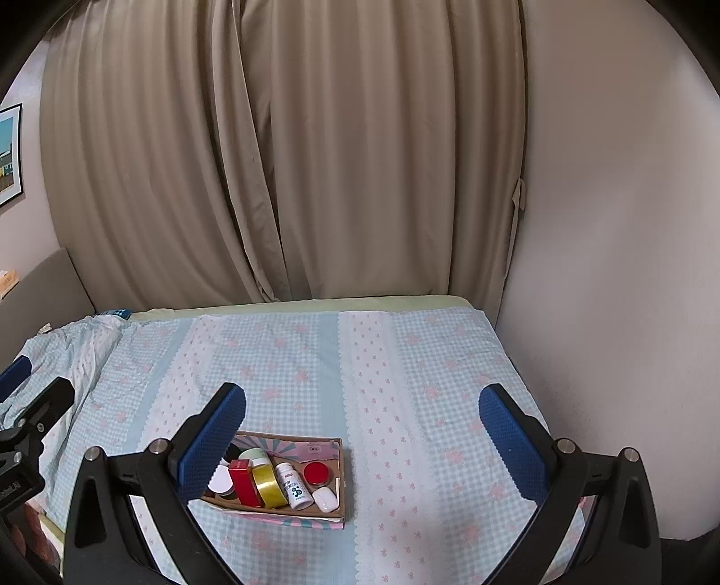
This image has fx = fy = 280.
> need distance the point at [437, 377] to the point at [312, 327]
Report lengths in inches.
Looks like 16.8 inches.
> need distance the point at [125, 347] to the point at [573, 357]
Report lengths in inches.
Looks like 62.2 inches.
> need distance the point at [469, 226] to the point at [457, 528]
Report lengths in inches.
Looks like 37.5 inches.
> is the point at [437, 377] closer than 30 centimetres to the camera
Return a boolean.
false
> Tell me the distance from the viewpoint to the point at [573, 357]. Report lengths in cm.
Roughly 63.6 centimetres from the viewpoint.
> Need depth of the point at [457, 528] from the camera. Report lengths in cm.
Around 39.1 centimetres.
